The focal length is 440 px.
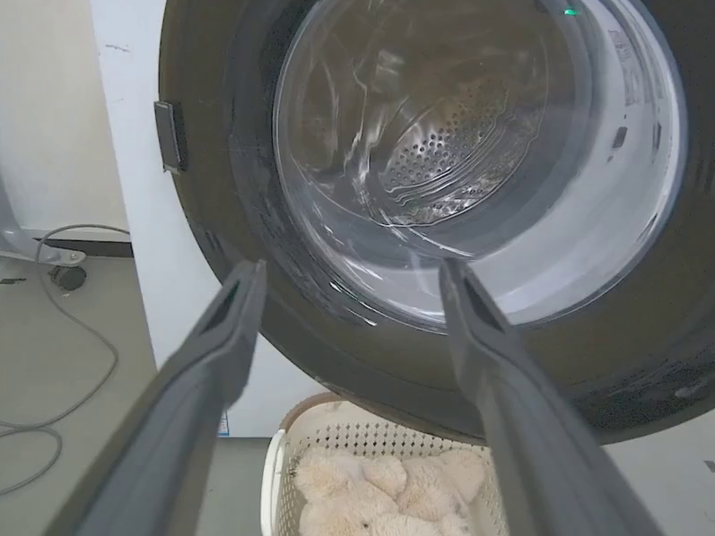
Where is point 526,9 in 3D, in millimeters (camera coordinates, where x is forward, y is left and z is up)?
(363, -146, 224)

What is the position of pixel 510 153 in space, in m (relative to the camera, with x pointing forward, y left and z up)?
(0.458, -0.162, 0.121)

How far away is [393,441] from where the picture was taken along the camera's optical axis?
574mm

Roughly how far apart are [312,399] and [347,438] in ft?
0.257

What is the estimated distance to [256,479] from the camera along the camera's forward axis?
60.8 centimetres

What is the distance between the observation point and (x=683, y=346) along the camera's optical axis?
11.94 inches

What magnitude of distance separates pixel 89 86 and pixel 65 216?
0.317 m

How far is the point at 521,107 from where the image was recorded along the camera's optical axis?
42.9cm

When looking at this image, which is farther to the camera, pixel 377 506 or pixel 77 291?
pixel 77 291

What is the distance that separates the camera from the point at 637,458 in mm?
670

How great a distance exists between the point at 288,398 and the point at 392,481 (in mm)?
175

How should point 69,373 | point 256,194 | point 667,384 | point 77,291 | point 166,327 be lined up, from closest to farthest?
point 667,384 < point 256,194 < point 166,327 < point 69,373 < point 77,291

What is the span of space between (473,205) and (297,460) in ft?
1.131

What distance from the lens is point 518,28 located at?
1.239 feet

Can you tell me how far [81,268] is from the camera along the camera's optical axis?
0.960 m

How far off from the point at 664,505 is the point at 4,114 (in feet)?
4.468

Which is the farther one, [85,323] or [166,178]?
[85,323]

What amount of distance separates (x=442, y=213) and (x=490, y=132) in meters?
0.101

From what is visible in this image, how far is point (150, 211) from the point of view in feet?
1.426

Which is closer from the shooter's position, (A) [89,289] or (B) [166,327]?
(B) [166,327]

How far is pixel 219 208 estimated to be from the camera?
1.316ft

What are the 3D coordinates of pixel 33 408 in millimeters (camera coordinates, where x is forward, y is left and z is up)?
(682, 505, -220)

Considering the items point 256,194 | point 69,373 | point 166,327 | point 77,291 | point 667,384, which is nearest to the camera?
point 667,384
